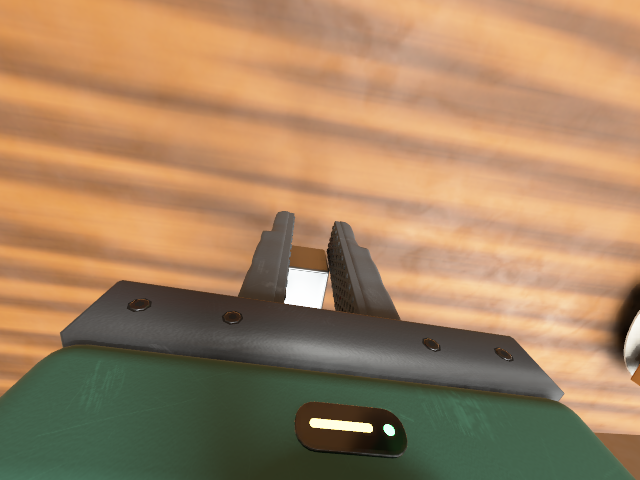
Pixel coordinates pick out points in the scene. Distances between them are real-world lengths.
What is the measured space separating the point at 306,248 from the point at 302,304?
0.040 metres

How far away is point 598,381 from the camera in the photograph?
0.386 metres

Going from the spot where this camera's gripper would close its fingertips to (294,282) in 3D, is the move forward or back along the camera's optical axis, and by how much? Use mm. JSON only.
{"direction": "back", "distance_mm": 20}

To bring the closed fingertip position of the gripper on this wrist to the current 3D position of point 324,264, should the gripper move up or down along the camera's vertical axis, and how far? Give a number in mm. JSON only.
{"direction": "down", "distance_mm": 19}

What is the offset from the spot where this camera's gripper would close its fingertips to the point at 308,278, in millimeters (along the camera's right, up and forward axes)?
(-1, -27, -21)

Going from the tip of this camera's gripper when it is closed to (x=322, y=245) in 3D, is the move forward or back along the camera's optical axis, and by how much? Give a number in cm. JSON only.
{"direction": "forward", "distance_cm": 9.5}

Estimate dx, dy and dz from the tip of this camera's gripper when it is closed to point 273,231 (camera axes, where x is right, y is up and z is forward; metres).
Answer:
(-0.018, 0.000, -0.042)

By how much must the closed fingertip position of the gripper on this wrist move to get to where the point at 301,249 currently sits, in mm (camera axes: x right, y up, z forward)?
(-7, -11, 4)

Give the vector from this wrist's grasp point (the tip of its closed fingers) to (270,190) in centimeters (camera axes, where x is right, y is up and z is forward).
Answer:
(-3.9, 4.1, 7.0)

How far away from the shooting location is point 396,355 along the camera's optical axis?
0.066 m

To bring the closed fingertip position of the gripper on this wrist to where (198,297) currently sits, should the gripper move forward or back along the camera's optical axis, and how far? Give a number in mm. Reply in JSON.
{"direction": "back", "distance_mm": 115}

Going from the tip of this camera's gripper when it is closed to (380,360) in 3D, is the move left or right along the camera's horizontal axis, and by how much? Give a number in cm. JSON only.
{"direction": "right", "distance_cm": 1.9}

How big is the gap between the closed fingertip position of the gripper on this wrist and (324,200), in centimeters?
8.3

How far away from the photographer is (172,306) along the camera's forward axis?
6.5 centimetres

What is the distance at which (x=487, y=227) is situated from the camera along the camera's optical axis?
281 millimetres

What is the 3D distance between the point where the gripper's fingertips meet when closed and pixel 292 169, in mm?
88

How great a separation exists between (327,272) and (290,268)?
2.2 cm

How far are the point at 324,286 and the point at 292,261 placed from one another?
24 mm

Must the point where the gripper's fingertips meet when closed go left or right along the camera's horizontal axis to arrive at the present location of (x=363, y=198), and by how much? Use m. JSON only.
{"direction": "right", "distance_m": 0.046}

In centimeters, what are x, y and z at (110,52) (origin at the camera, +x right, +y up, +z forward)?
(-15.5, 13.8, 20.7)
